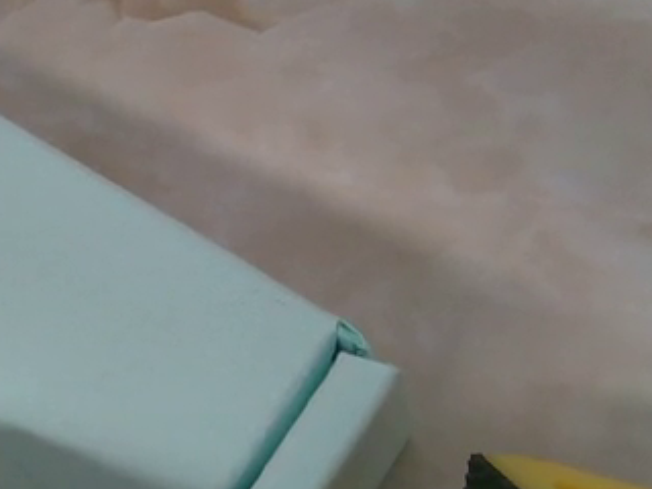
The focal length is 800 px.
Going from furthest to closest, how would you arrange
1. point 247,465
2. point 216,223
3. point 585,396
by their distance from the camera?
1. point 216,223
2. point 585,396
3. point 247,465

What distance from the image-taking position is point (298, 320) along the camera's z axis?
3.89 inches

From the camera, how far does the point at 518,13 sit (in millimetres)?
153

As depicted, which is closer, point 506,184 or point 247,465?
point 247,465

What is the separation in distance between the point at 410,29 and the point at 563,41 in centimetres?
2.7

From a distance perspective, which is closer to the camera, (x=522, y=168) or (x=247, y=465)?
(x=247, y=465)

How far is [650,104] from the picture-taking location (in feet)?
0.460

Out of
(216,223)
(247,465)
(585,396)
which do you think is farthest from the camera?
(216,223)

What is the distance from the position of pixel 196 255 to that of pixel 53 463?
0.031 m

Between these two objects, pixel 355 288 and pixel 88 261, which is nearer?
pixel 88 261

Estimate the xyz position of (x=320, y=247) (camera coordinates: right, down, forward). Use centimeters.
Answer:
(-0.1, 0.0, 14.1)

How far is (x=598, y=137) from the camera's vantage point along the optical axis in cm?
14.0

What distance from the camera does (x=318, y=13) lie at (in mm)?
162

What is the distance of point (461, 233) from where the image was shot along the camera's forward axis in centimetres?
13.7

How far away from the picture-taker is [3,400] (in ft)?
0.328

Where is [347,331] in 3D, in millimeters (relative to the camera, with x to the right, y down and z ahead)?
(2, 10, 100)

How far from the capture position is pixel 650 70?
143 mm

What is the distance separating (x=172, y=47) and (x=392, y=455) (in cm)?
9.5

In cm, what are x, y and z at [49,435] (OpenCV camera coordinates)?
(-3.4, 2.4, 9.8)

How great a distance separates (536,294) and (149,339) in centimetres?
6.2

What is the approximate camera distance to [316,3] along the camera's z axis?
16.3 cm

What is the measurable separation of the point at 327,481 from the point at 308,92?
8.3 cm
